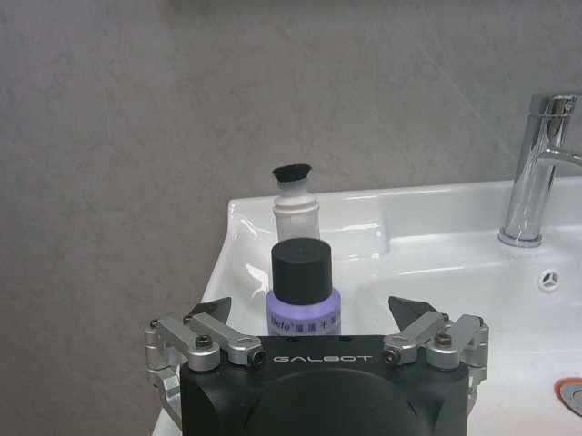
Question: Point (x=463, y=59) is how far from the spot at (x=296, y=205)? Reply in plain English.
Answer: The actual distance between the spot at (x=296, y=205) and point (x=463, y=59) is close to 35.0 centimeters.

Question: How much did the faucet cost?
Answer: I can't tell the faucet's price from a photo.

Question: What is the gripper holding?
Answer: Nothing that can be seen

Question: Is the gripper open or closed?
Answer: The gripper is open, with its fingers spread apart.

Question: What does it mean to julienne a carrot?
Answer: Cut it into thin matchsticks

